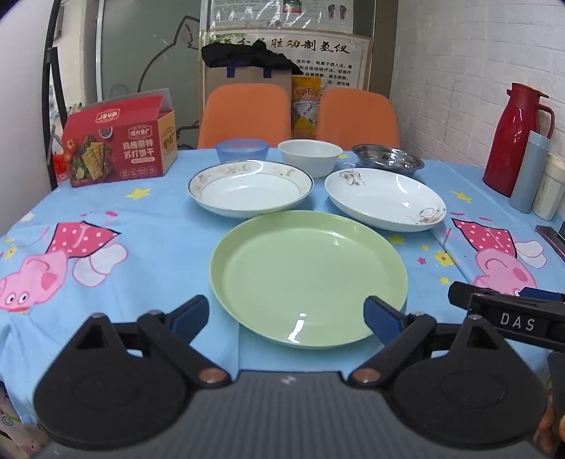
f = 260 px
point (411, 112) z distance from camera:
108cm
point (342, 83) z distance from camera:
127cm
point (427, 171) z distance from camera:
54cm
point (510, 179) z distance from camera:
46cm
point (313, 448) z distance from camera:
3cm
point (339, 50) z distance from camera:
115cm
